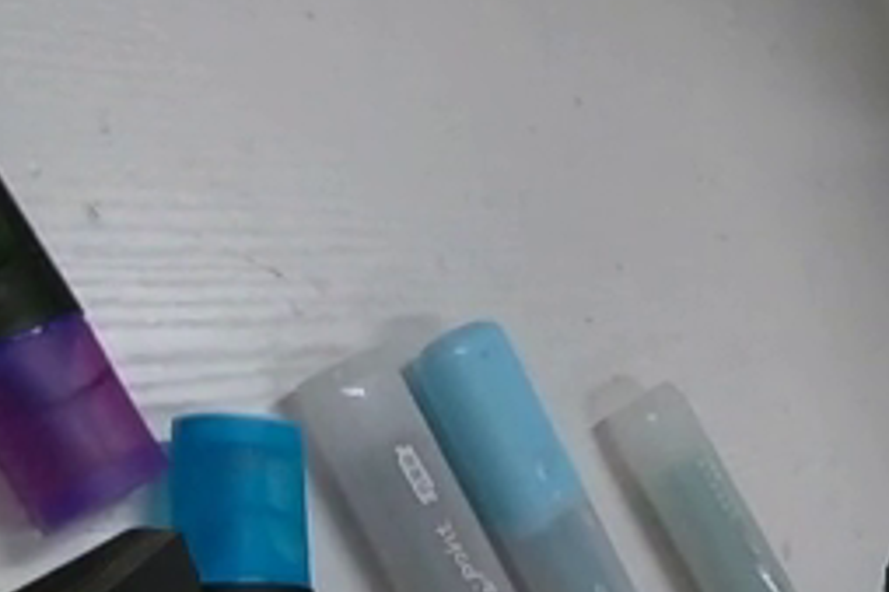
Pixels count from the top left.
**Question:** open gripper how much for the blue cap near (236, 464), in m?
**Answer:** 0.023 meters

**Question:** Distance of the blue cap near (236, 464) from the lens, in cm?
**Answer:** 25.0 centimeters

